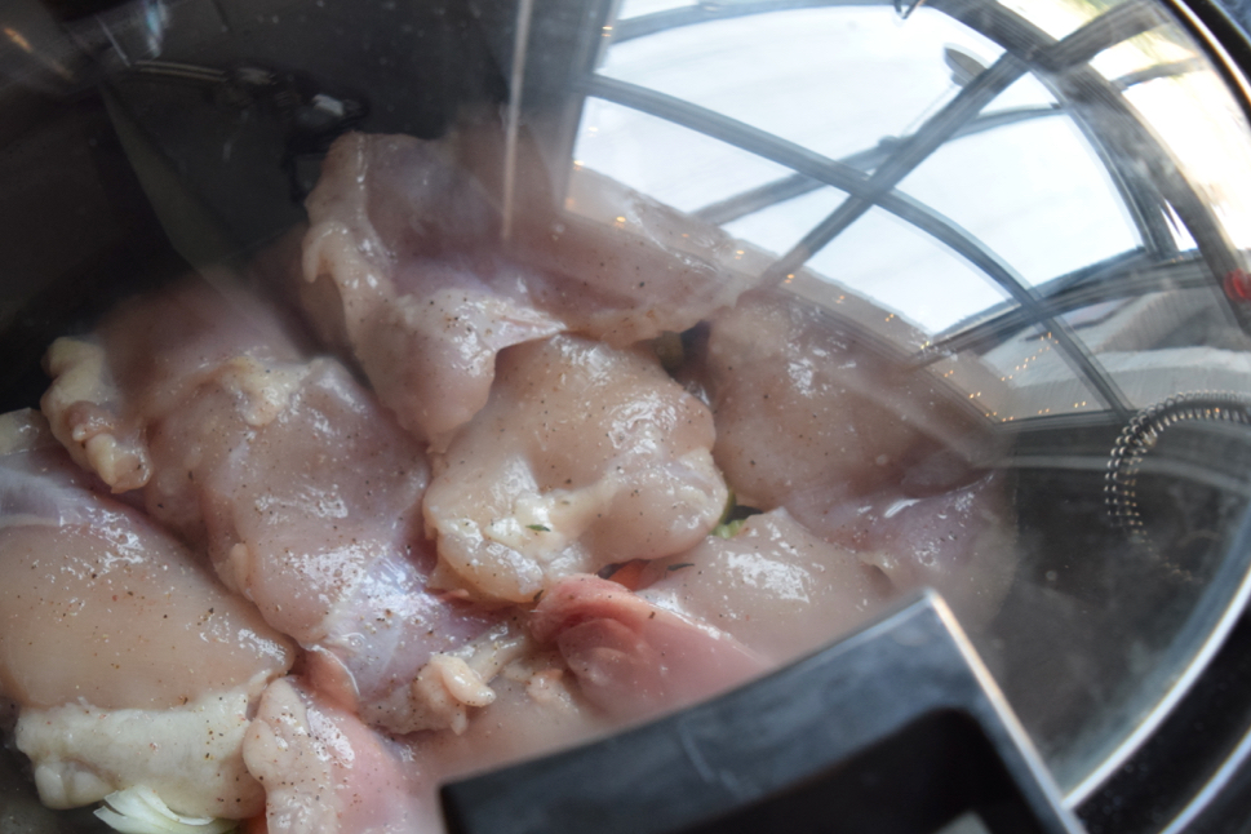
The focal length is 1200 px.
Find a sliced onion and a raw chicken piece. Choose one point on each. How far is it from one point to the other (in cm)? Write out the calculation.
Sliced onion: at (155, 817), depth ≈ 25.6 cm
Raw chicken piece: at (491, 273), depth ≈ 27.5 cm
Gap across the image ≈ 14.0 cm
Depth gap = 27.5 - 25.6 = 1.9 cm
Straight-line distance = √(gap across the image² + depth gap²) = √(14.0² + 1.9²) = 14.1 cm
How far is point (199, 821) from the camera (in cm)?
25.8
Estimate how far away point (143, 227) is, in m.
0.27
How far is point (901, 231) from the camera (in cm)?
24.0
